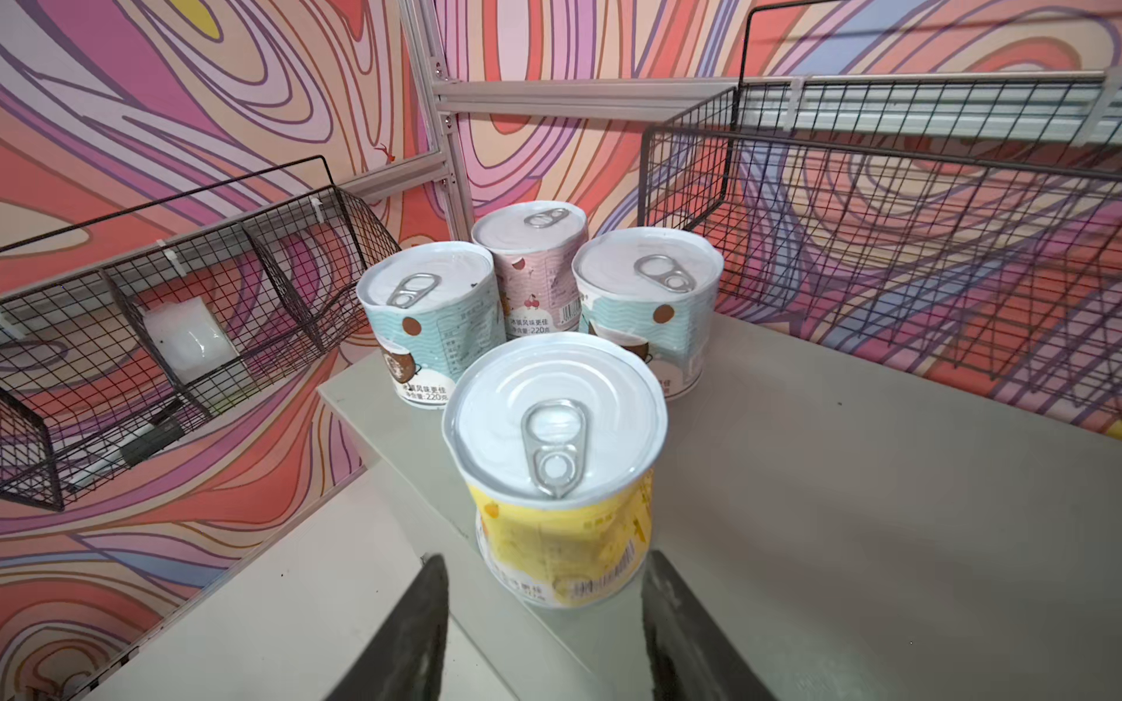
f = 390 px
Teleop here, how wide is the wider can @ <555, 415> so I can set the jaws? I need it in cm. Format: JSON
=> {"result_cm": 5.5}
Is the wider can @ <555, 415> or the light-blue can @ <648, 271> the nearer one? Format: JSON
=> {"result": "wider can"}
